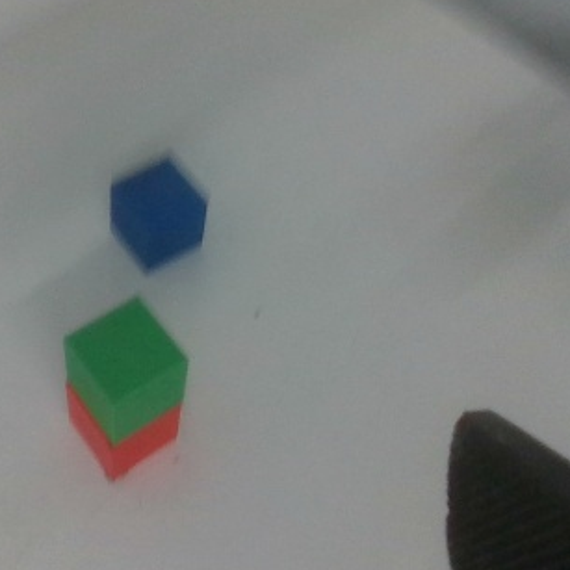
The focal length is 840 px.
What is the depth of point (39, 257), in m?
0.611
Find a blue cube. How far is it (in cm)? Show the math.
Location: (158, 203)
Opposite edges: (138, 172), (179, 255)
Span in the image = √((179 - 138)² + (255 - 172)²) = 93 px
True span ≈ 6.6 cm
Depth = focal length · true span / span in the image = 840 · 6.6 / 93 = 59.6 cm
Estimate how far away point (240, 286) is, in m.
0.595
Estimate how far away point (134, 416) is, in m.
0.462
